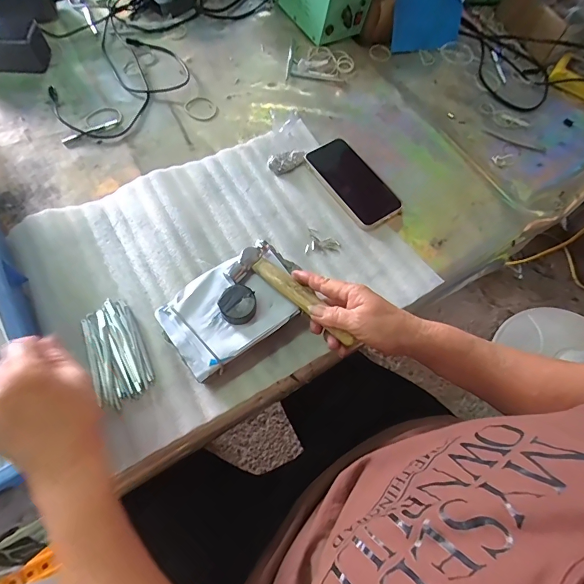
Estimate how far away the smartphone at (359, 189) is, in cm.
56.6
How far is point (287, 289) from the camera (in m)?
0.427
